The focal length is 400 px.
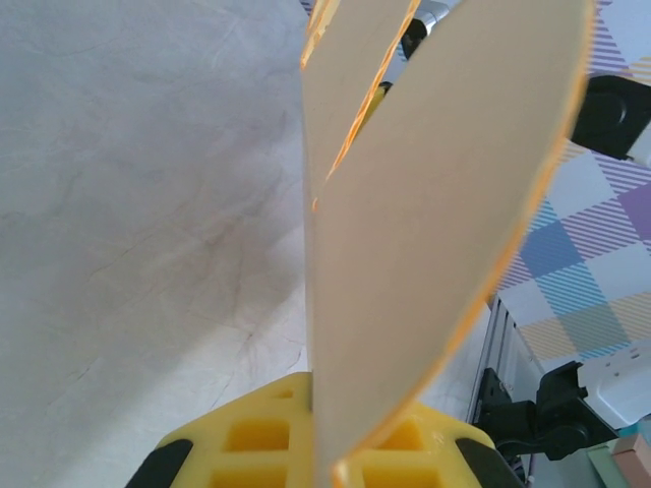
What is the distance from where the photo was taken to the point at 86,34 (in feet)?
1.08

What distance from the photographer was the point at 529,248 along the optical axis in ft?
2.40

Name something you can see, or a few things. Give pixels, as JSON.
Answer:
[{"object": "box", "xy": [426, 203]}]

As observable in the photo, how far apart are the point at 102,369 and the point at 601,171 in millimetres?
729

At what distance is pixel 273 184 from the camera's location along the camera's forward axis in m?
0.43

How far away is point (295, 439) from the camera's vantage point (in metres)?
0.06

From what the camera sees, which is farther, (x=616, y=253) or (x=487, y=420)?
(x=616, y=253)

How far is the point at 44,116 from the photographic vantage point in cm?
27.6

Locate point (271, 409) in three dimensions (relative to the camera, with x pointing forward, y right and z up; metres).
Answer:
(0.072, -0.009, -0.030)

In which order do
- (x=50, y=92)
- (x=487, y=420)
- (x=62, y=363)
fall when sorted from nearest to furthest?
(x=62, y=363) → (x=50, y=92) → (x=487, y=420)

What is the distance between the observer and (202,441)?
62 millimetres

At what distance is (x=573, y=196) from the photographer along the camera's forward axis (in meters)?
0.67

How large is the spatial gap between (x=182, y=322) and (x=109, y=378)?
0.06m

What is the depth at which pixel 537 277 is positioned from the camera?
746mm

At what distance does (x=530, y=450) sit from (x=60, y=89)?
1.999 feet

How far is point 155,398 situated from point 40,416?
0.06 m

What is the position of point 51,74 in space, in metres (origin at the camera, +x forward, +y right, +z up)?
(0.292, -0.198, 0.126)

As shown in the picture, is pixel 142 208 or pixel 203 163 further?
pixel 203 163
